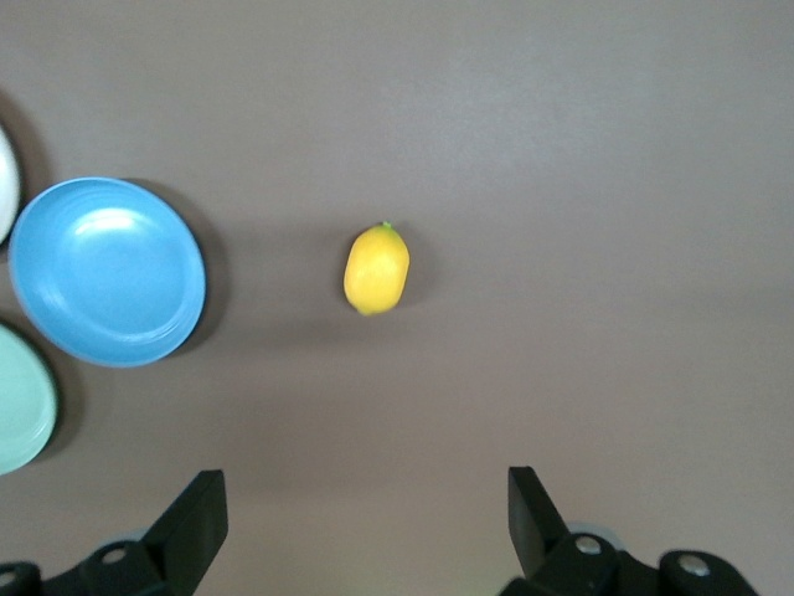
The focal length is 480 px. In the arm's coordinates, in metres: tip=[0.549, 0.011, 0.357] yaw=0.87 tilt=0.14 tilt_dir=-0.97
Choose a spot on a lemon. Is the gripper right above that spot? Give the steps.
Lemon: pixel (376, 272)
Spot straight below the gripper: (396, 284)
Offset right in the picture ≈ -0.018 m
Offset up in the picture ≈ 0.012 m
Picture right, in the arm's axes = (cos(yaw), sin(yaw)) = (cos(0.87), sin(0.87)) = (0.645, 0.764)
Picture up, in the arm's axes = (-sin(yaw), cos(yaw)) = (-0.764, 0.645)
Move = offset right × picture right + offset up × picture up = -0.018 × (0.645, 0.764) + 0.012 × (-0.764, 0.645) = (-0.021, -0.006) m
Goal = tip + move = (0.549, 0.011) + (-0.021, -0.006) = (0.528, 0.005) m
Distance to move = √((-0.021)² + (-0.006)²) = 0.022 m
Lined up (within 0.02 m)? 0.022 ≥ 0.02, so no
